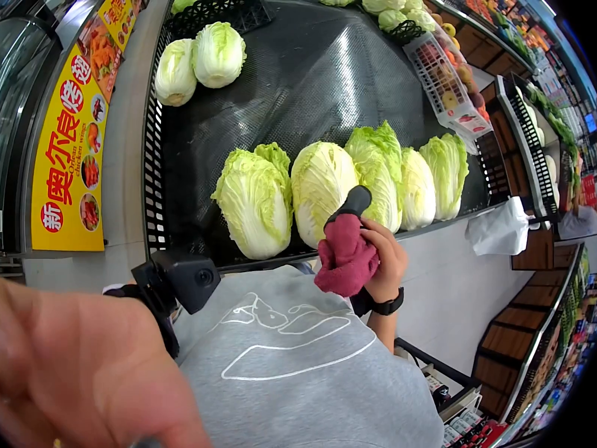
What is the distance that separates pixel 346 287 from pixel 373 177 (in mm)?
282

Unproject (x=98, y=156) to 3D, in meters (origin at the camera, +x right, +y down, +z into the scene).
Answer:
(-1.247, -0.417, 0.982)

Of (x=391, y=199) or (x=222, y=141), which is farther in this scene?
(x=222, y=141)

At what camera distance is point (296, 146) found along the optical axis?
53.2cm

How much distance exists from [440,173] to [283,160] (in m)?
0.433

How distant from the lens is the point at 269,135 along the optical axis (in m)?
0.512

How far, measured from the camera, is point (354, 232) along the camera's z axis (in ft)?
0.949

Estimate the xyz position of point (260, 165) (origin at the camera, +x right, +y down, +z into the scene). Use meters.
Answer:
(-0.074, -0.116, 0.441)

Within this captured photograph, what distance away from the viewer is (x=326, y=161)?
1.389 ft

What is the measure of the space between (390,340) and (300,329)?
0.211m

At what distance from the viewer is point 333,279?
9.80 inches

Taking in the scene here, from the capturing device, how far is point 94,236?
35.34 inches

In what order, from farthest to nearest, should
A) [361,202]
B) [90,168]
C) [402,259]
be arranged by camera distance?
1. [90,168]
2. [361,202]
3. [402,259]

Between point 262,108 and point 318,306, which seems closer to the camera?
point 318,306

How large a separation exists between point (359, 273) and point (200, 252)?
0.427 meters

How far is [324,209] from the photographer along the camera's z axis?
447 millimetres

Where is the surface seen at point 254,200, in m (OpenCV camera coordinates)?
(-0.085, -0.045, 0.434)

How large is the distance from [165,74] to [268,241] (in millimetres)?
517

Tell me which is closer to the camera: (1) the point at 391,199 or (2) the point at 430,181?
(1) the point at 391,199

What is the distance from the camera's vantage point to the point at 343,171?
42.9 centimetres

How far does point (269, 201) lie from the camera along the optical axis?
45.1cm

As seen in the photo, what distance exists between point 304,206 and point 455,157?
45.5cm

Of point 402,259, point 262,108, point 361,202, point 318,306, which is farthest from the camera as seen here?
point 262,108
